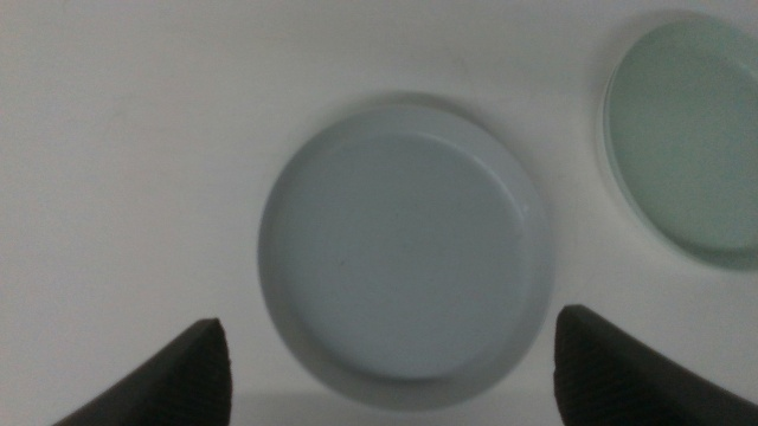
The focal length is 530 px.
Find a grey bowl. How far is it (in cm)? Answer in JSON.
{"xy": [403, 247], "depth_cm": 33.3}
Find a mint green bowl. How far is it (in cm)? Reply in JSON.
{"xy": [694, 130], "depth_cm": 38.8}
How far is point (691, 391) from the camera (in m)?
0.08
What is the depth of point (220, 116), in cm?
33.2
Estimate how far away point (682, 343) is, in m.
0.35
